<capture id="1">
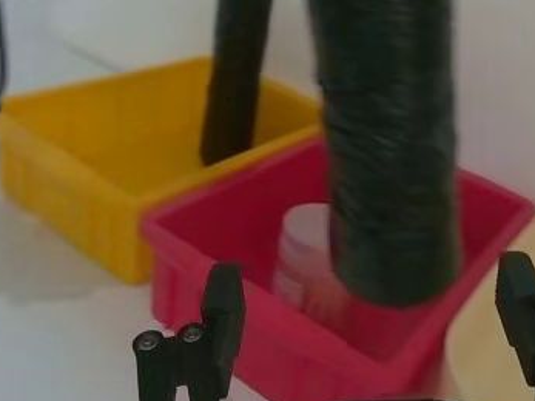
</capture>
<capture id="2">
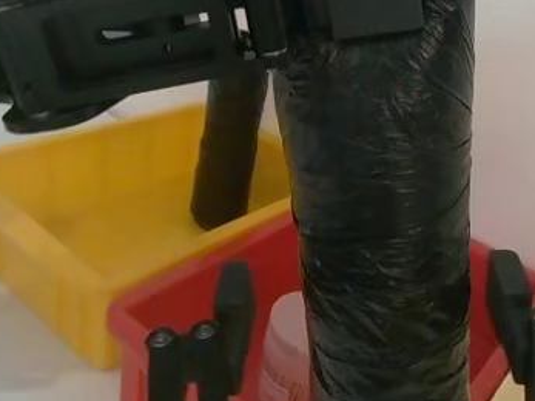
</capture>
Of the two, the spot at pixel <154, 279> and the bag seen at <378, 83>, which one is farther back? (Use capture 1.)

Farther: the spot at pixel <154, 279>

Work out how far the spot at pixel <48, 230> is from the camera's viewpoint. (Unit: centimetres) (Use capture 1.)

Around 45.3cm.

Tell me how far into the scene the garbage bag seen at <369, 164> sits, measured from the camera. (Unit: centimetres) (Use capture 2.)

Roughly 12.5cm from the viewpoint.

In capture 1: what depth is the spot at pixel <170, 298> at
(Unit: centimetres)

Roughly 37.1cm from the viewpoint.

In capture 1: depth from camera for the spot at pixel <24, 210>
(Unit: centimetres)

47.0cm or so.

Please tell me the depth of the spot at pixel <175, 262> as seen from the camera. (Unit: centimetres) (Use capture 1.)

Looks like 34.4cm.

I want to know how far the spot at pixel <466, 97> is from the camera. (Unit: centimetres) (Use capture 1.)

Its depth is about 46.7cm.

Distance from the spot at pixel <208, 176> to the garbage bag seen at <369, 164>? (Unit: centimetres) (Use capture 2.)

approx 37.4cm

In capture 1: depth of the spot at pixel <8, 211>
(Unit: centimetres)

It's roughly 46.7cm from the lens.

